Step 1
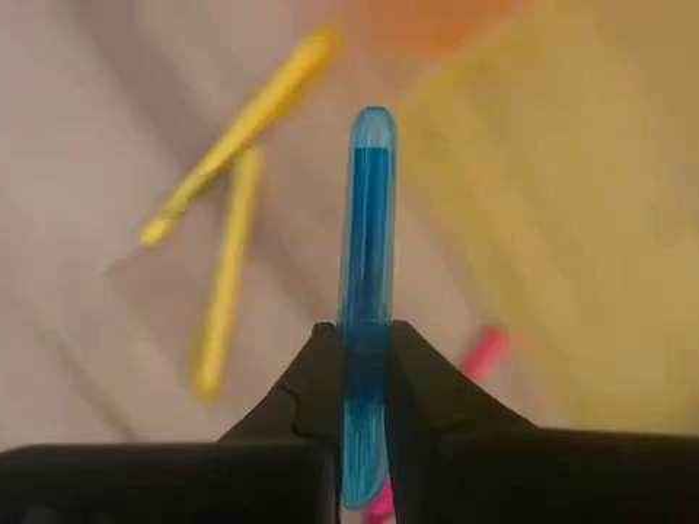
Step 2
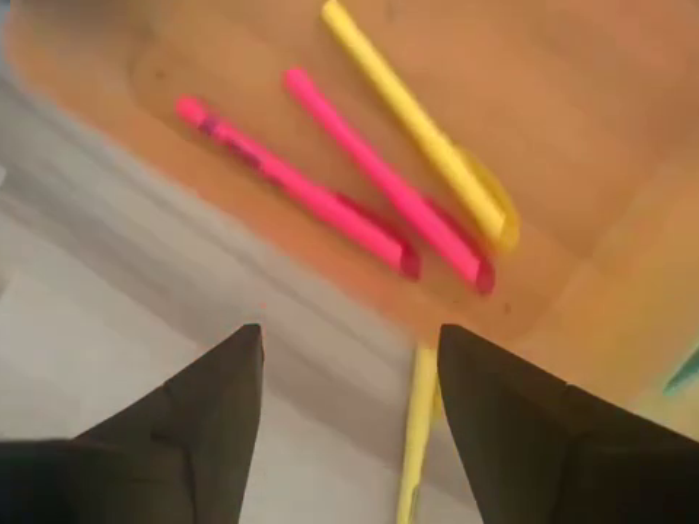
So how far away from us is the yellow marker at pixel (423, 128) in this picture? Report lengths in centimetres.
Approx. 21.7 centimetres
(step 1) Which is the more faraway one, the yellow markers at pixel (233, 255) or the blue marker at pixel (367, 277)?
The yellow markers
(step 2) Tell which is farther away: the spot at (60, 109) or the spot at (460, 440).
The spot at (60, 109)
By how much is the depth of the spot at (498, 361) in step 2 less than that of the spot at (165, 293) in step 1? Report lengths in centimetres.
15.6 centimetres
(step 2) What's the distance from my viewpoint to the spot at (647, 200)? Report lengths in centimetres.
Approx. 23.1 centimetres
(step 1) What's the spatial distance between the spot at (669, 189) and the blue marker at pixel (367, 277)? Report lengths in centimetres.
Approx. 21.5 centimetres
